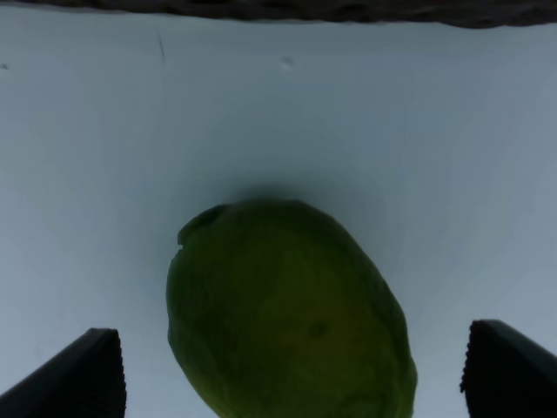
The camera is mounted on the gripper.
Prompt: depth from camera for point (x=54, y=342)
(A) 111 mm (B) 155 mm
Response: B

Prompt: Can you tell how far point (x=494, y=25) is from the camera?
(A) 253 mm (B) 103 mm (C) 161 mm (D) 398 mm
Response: C

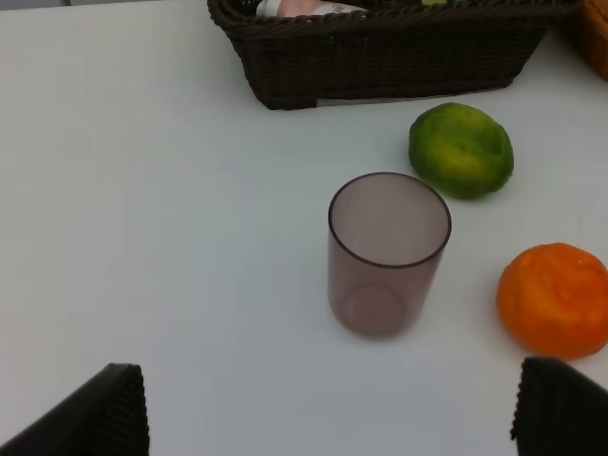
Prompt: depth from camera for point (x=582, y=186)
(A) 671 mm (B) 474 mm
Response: B

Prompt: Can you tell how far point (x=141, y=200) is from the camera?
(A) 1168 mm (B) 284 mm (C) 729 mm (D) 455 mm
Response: D

